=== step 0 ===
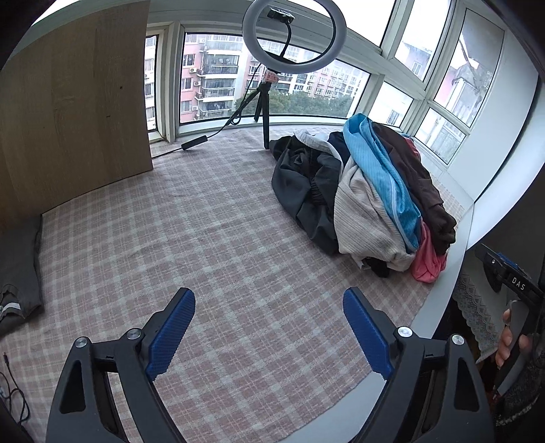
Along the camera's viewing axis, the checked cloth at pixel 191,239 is 33.9 cm out.
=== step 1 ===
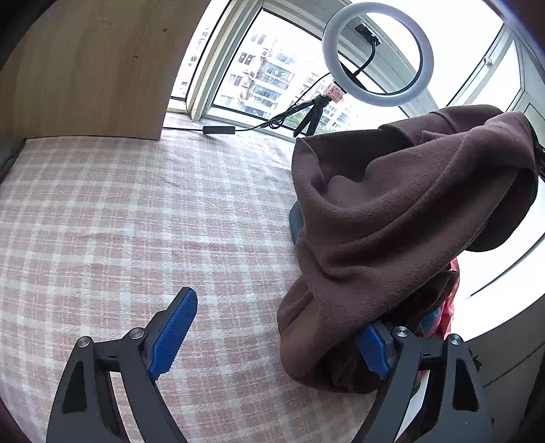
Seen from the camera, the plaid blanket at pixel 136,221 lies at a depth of 22.2 cm.
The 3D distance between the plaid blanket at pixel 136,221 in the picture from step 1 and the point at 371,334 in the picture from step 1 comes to 26.1 cm.
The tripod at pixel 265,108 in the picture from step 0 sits 50.3 cm from the camera.
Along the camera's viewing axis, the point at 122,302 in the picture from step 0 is 24.2 cm out.
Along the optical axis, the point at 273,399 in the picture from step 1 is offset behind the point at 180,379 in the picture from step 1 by 2.5 cm.
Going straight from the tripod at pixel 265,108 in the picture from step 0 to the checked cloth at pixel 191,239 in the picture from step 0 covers 40.2 cm.
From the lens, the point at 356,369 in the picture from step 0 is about 24.9 cm away.
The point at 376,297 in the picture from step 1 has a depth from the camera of 7.8 cm.
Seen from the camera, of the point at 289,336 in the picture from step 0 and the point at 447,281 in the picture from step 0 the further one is the point at 447,281 in the picture from step 0.
